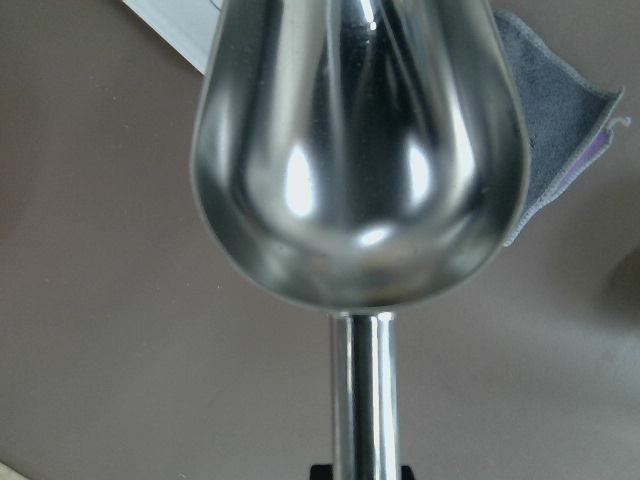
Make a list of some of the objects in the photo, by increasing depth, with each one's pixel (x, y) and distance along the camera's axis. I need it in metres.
- white object: [189, 26], 0.298 m
- gray cloth: [569, 124], 0.326 m

